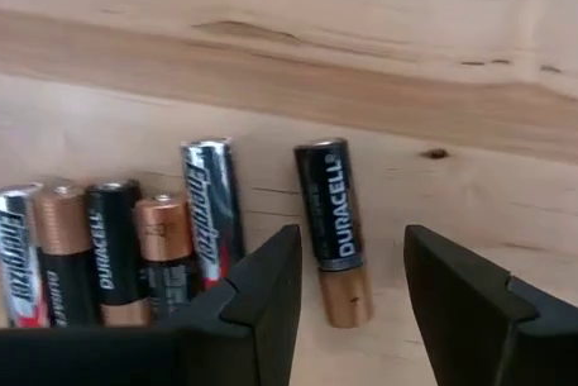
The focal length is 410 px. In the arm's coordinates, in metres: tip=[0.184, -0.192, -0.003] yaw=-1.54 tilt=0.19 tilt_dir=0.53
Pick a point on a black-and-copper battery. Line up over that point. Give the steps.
Black-and-copper battery: at (321, 156)
Spot straight below the gripper: (360, 237)
Offset right in the image ≈ -0.010 m
Offset up in the image ≈ 0.022 m
Image right, in the arm's axes = (cos(yaw), sin(yaw)) = (cos(-1.54), sin(-1.54)) = (0.031, -1.000)
Image up, in the arm's axes = (-sin(yaw), cos(yaw)) = (1.000, 0.031)
Move = offset right × image right + offset up × image up = -0.010 × (0.031, -1.000) + 0.022 × (1.000, 0.031) = (0.022, 0.011) m
New position = tip + move = (0.184, -0.192) + (0.022, 0.011) = (0.206, -0.181) m
Distance to move = √(0.022² + 0.011²) = 0.025 m
Lined up before the move (within 0.02 m)? 0.025 ≥ 0.02, so no
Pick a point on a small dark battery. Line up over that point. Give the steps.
Small dark battery: at (162, 210)
Spot straight below the gripper: (360, 237)
Offset right in the image ≈ -0.052 m
Offset up in the image ≈ 0.009 m
Image right, in the arm's axes = (cos(yaw), sin(yaw)) = (cos(-1.54), sin(-1.54)) = (0.031, -1.000)
Image up, in the arm's axes = (-sin(yaw), cos(yaw)) = (1.000, 0.031)
Move = offset right × image right + offset up × image up = -0.052 × (0.031, -1.000) + 0.009 × (1.000, 0.031) = (0.007, 0.052) m
New position = tip + move = (0.184, -0.192) + (0.007, 0.052) = (0.191, -0.140) m
Distance to move = √(0.007² + 0.052²) = 0.052 m
Lined up before the move (within 0.02 m)? 0.052 ≥ 0.02, so no
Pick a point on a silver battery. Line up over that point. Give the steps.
Silver battery: at (10, 200)
Spot straight below the gripper: (360, 237)
Offset right in the image ≈ -0.094 m
Offset up in the image ≈ 0.010 m
Image right, in the arm's axes = (cos(yaw), sin(yaw)) = (cos(-1.54), sin(-1.54)) = (0.031, -1.000)
Image up, in the arm's axes = (-sin(yaw), cos(yaw)) = (1.000, 0.031)
Move = offset right × image right + offset up × image up = -0.094 × (0.031, -1.000) + 0.010 × (1.000, 0.031) = (0.007, 0.094) m
New position = tip + move = (0.184, -0.192) + (0.007, 0.094) = (0.191, -0.098) m
Distance to move = √(0.007² + 0.094²) = 0.094 m
Lined up before the move (within 0.02 m)? 0.094 ≥ 0.02, so no
